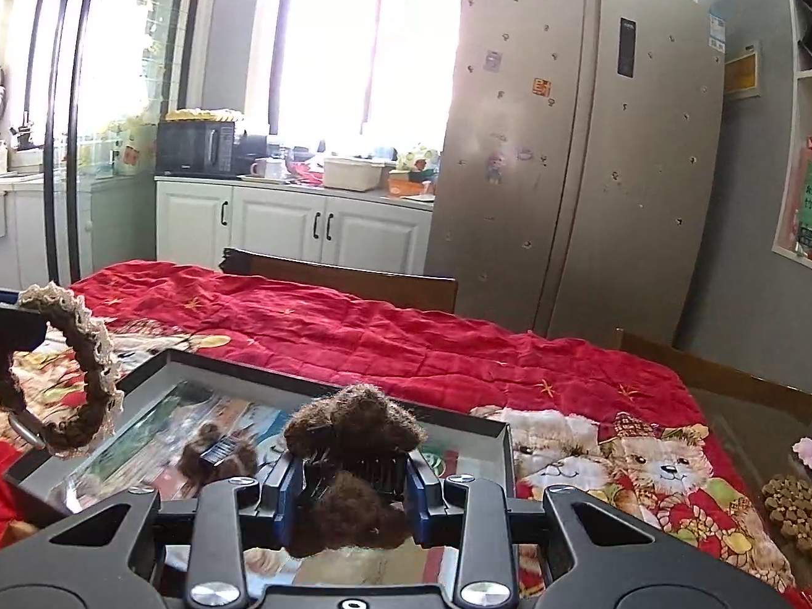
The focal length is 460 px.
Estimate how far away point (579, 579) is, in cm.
5.5
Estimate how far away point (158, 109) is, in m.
2.059
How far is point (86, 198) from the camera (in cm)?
184.5
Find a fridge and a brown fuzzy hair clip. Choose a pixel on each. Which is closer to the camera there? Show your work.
Fridge: at (583, 138), depth: about 118.0 cm
Brown fuzzy hair clip: at (356, 428), depth: about 12.6 cm
Comparison: 12.6 < 118.0
Closer to the camera: brown fuzzy hair clip
